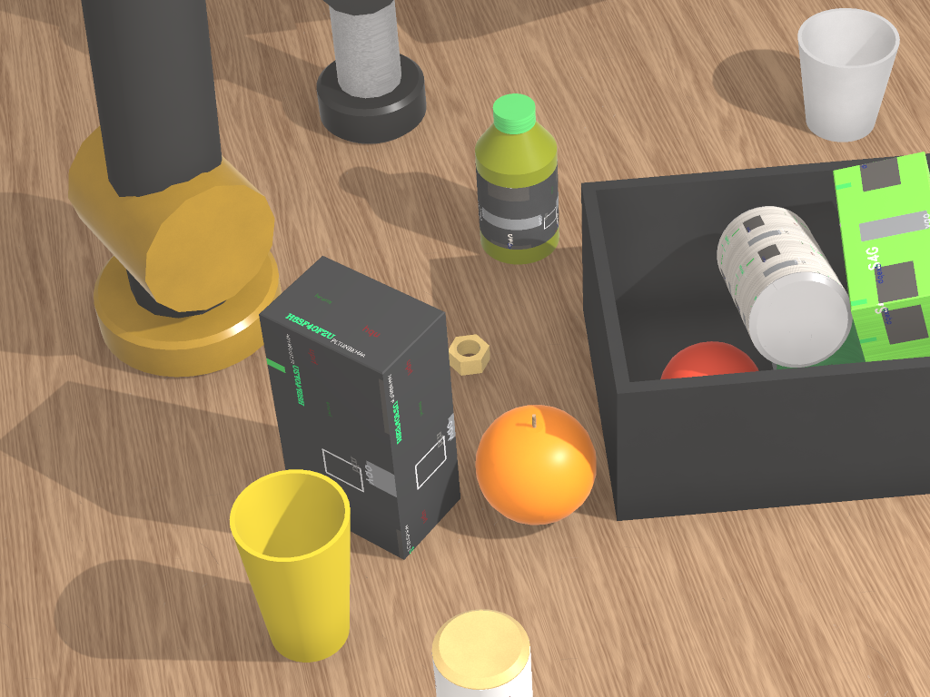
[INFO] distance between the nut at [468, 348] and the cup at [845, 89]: 0.4 m
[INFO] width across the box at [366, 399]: 0.1 m
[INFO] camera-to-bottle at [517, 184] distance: 1.4 m
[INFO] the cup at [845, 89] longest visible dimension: 0.1 m
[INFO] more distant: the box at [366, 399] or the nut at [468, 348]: the nut
